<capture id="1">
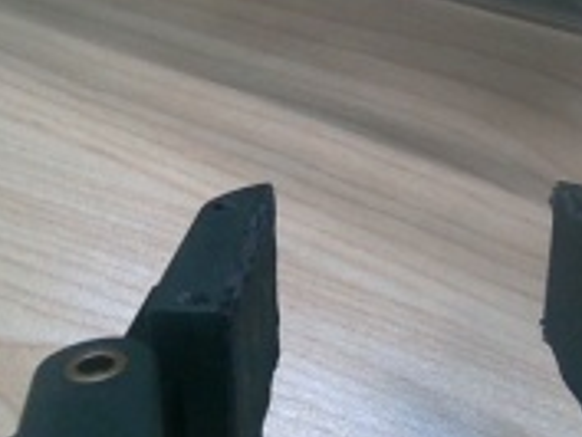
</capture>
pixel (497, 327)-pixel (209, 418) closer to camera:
pixel (209, 418)
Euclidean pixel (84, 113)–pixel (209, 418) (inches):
5.7
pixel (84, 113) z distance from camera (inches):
7.9
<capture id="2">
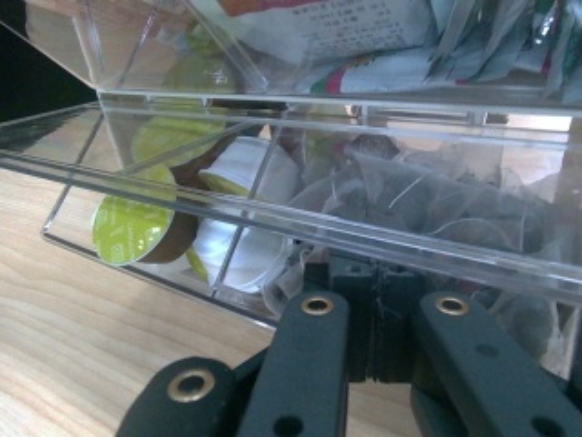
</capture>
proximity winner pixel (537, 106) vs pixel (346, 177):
pixel (537, 106)
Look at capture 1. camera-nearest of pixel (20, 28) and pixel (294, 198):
pixel (294, 198)
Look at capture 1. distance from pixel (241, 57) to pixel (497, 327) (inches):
4.4
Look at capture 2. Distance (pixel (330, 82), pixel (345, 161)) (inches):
2.1
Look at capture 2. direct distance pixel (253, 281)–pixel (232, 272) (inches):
0.4
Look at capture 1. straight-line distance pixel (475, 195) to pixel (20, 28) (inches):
6.2
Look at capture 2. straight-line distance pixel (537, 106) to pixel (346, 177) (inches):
3.7
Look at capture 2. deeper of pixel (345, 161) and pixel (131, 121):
pixel (131, 121)
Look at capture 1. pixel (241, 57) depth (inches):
8.2
